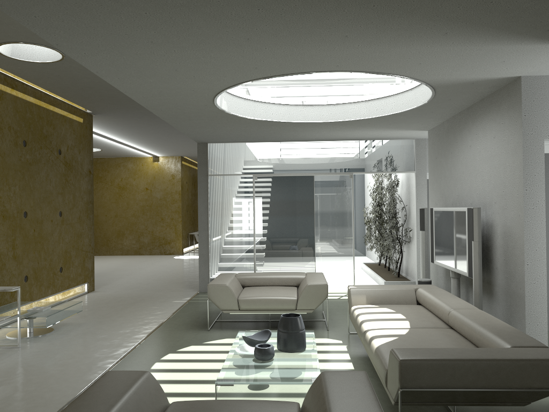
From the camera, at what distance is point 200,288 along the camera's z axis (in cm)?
860

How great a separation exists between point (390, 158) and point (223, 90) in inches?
175

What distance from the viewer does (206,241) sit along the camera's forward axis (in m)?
8.60

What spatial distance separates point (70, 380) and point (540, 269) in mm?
4397

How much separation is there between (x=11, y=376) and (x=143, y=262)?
962 cm

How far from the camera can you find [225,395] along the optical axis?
3.79 m

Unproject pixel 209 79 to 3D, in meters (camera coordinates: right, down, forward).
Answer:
(-0.60, -1.18, 4.43)

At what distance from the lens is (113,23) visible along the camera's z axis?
310 cm

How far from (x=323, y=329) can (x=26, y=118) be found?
198 inches

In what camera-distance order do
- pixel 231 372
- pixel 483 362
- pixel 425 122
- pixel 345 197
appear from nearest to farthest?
pixel 483 362, pixel 231 372, pixel 425 122, pixel 345 197

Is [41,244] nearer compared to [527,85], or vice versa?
[527,85]

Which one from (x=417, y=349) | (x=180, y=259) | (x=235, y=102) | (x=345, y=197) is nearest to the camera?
(x=417, y=349)

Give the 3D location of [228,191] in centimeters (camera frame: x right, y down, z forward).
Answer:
(-83, -26, 859)

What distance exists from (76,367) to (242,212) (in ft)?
14.7

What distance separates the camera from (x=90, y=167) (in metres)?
8.84

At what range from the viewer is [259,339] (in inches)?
179

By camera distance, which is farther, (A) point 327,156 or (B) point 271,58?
(A) point 327,156

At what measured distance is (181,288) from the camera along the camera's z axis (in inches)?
356

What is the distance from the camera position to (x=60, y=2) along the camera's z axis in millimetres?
2778

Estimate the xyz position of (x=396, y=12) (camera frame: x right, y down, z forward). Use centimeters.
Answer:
(77, -121, 298)

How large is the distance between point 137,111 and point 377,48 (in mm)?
6086

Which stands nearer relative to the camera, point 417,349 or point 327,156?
point 417,349

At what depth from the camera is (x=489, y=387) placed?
2809mm
